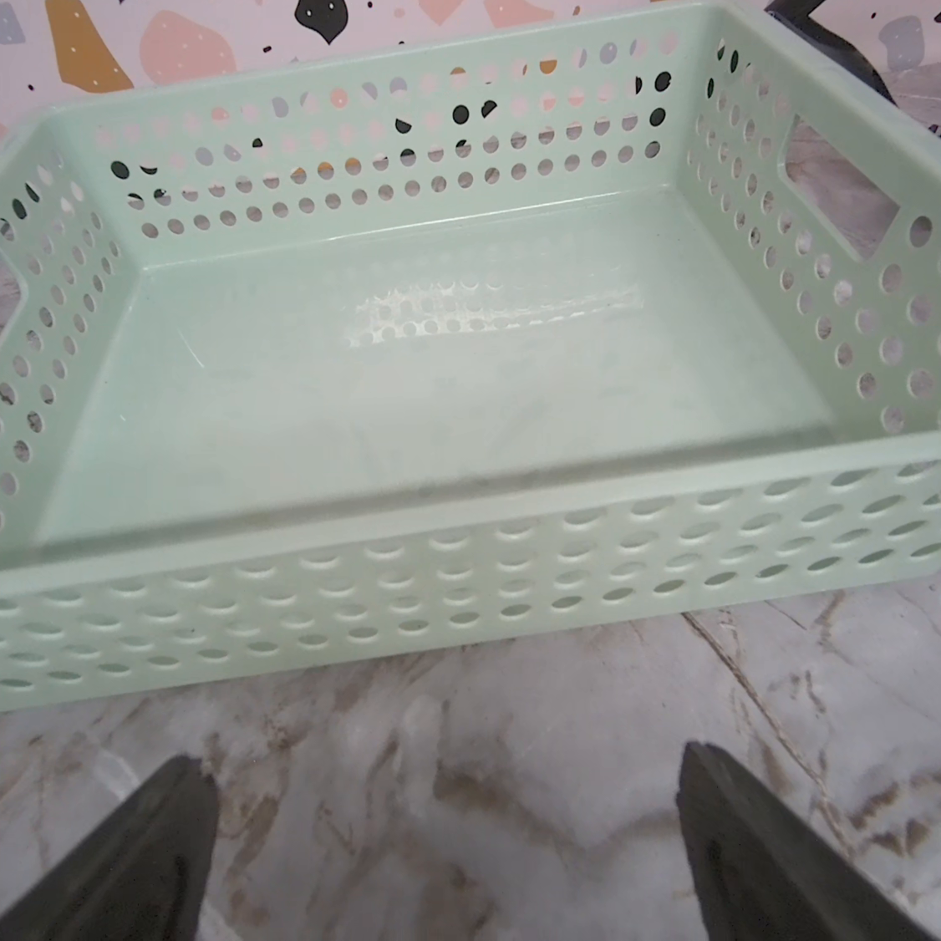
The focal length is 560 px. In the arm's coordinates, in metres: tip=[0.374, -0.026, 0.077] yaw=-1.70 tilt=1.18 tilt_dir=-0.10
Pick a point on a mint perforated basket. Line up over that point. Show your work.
Mint perforated basket: at (449, 358)
Spot straight below the gripper: (472, 838)
Error right in the image: about -0.004 m
Error up in the image: about 0.169 m
Image right, in the arm's axes = (cos(yaw), sin(yaw)) = (cos(-1.70), sin(-1.70)) = (-0.129, -0.992)
Image up, in the arm's axes = (-sin(yaw), cos(yaw)) = (0.992, -0.129)
Move = error right * image right + error up * image up = -0.004 * (-0.129, -0.992) + 0.169 * (0.992, -0.129) = (0.168, -0.018) m
Target = tip + move = (0.374, -0.026) + (0.168, -0.018) = (0.542, -0.044) m
Length of the move = sqrt(0.168^2 + (-0.018)^2) = 0.169 m
Already lined up (within 0.02 m)? 0.169 >= 0.02, so no
